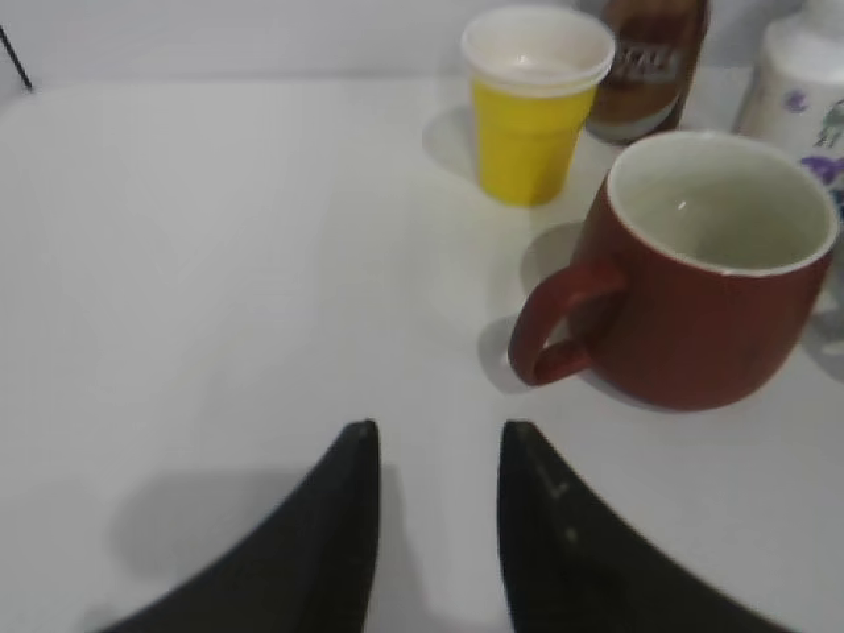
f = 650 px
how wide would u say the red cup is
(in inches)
3.5 inches.
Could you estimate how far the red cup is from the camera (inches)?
8.5 inches.
